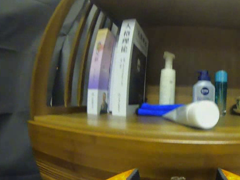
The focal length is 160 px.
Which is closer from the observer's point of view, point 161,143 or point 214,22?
point 161,143

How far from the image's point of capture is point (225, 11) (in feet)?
1.172

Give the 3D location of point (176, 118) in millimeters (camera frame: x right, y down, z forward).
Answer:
(89, 53, 237)

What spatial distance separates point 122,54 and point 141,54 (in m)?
0.092

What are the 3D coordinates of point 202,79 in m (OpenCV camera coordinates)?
(0.209, -0.038, 0.371)

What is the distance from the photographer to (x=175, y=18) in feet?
1.575

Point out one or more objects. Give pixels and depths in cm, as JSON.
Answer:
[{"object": "white tube", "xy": [195, 114], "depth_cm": 17.2}, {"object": "teal bottle", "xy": [220, 86], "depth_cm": 35.4}, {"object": "cabinet", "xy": [183, 147], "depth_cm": 15.0}, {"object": "blue cloth", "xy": [157, 109], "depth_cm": 34.8}, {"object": "white pump bottle", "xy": [168, 79], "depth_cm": 40.9}]

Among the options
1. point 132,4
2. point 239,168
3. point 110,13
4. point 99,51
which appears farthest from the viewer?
point 110,13

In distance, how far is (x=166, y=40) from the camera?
0.533 m

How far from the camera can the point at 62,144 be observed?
0.223 metres

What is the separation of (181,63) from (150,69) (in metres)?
0.109

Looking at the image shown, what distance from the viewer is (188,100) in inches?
18.52

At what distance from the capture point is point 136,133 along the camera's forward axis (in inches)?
7.15

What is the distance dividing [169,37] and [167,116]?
377 mm

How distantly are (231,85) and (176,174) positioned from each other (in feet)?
1.391

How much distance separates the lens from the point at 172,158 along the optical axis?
0.153 m

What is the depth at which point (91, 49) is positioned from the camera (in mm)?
426

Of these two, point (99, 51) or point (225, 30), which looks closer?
point (99, 51)
